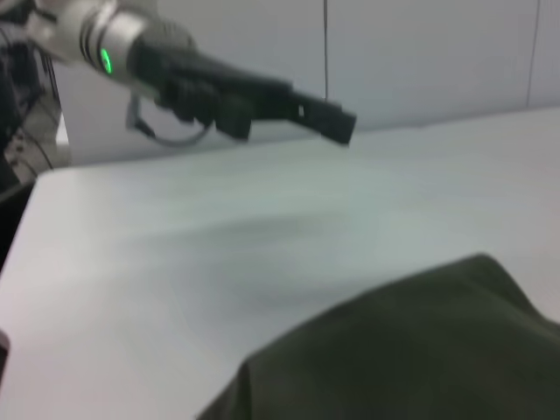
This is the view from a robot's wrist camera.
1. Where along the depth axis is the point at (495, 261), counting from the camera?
about 415 mm
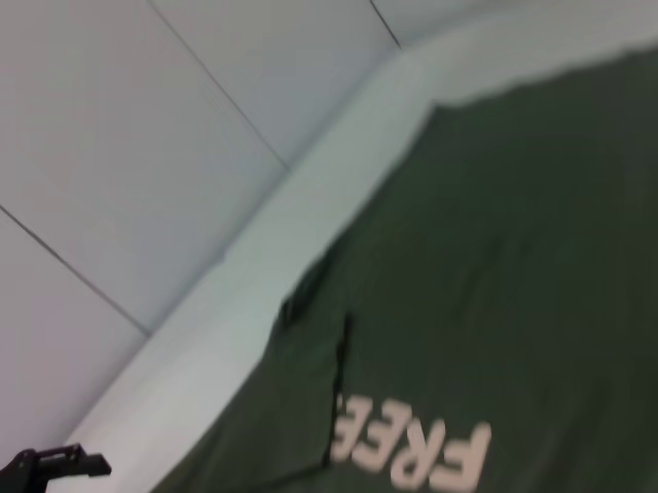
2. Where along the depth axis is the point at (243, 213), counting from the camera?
about 1076 mm
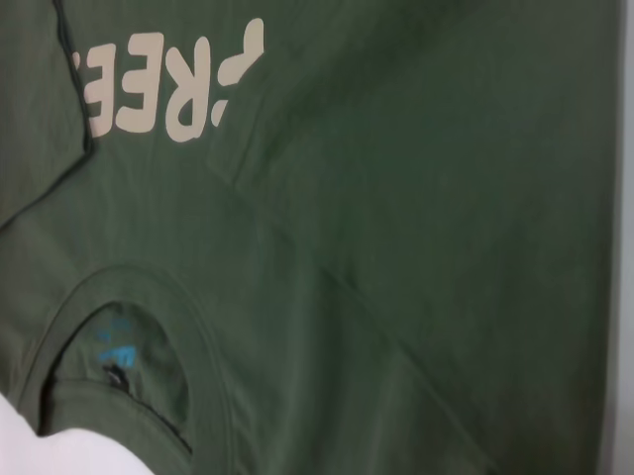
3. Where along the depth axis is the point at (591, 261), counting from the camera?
about 182 mm
